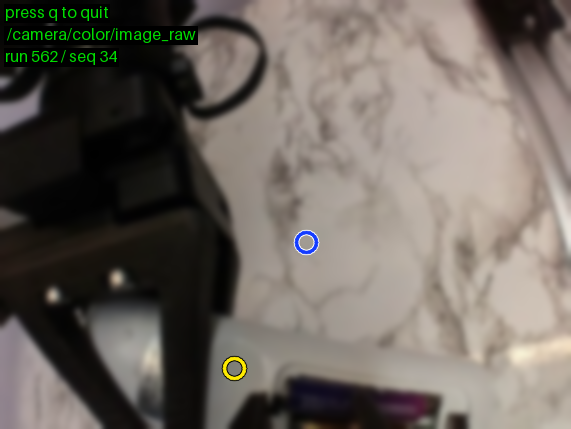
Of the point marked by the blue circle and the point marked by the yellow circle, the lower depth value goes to the point marked by the yellow circle.
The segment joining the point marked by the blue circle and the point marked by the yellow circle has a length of 7.9in.
